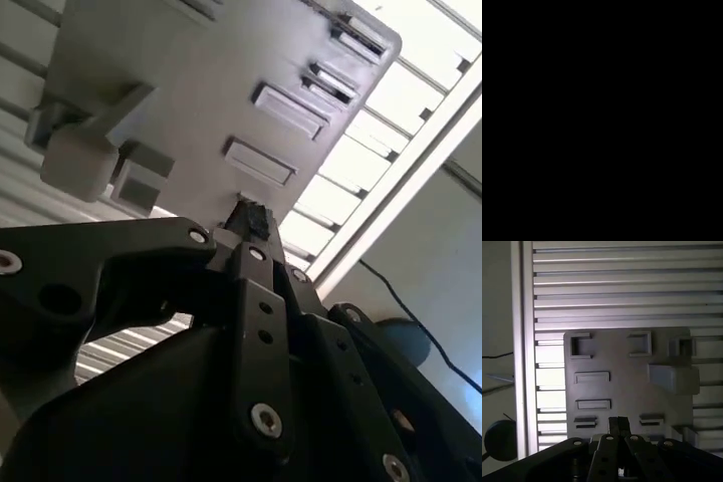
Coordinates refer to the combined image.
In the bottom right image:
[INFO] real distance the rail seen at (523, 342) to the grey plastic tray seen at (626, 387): 196 mm.
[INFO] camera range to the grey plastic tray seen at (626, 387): 337 mm.
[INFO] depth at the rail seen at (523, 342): 347 mm.
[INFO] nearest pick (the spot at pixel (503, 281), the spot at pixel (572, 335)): The spot at pixel (572, 335).
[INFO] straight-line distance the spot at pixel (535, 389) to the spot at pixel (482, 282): 1137 mm.
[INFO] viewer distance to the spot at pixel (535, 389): 343 mm.
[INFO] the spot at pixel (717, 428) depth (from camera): 345 mm.
